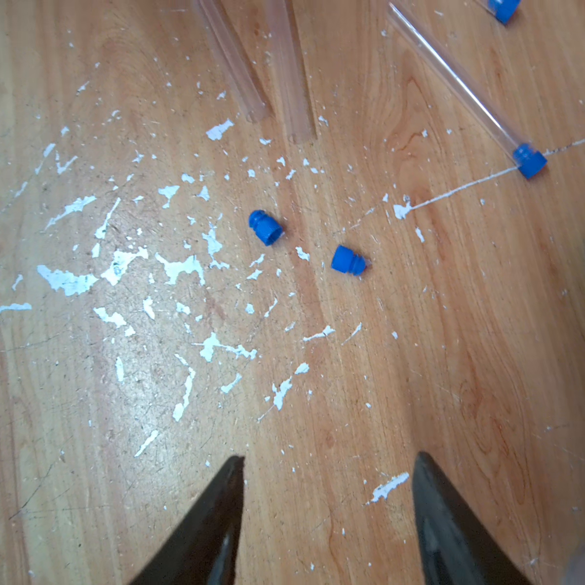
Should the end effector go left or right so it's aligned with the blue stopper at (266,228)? I'm going with left.
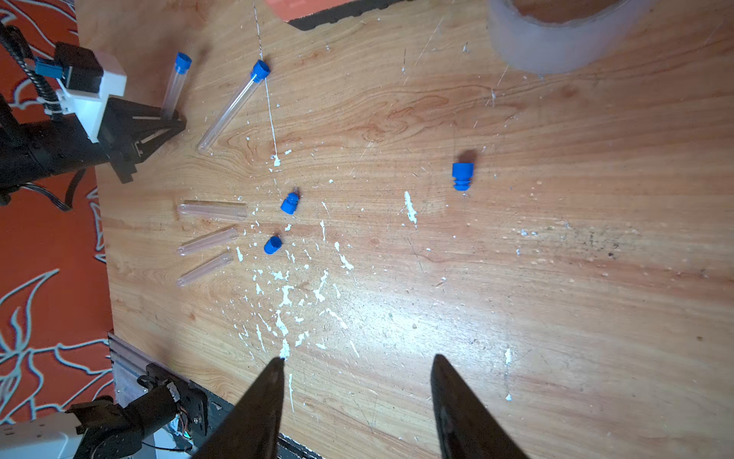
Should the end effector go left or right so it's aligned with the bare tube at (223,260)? I'm going with left.
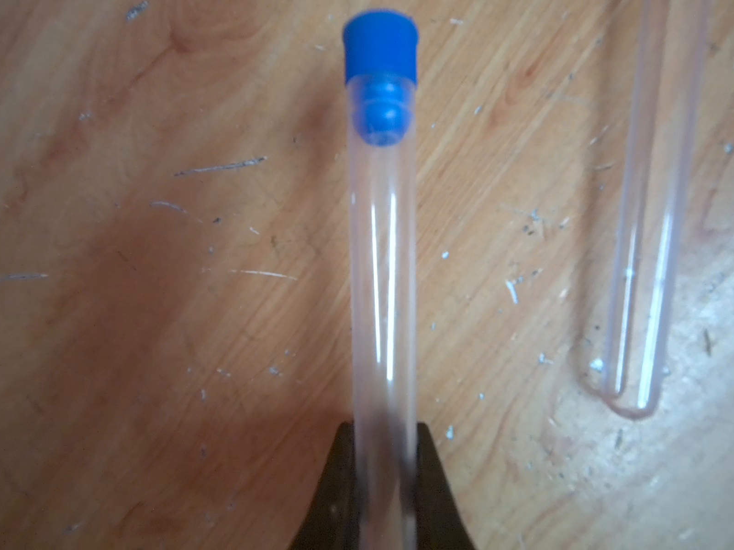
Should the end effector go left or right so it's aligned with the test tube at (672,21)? I'm going with right.
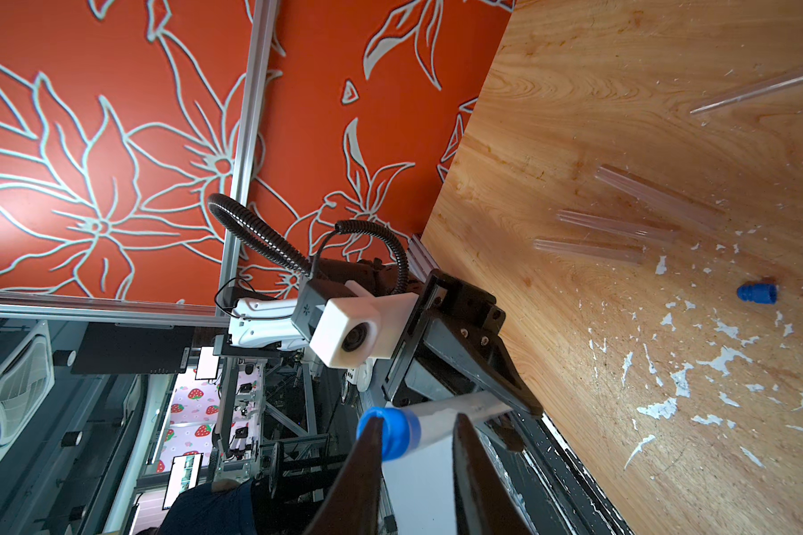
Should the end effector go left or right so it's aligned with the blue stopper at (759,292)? I'm going with right.
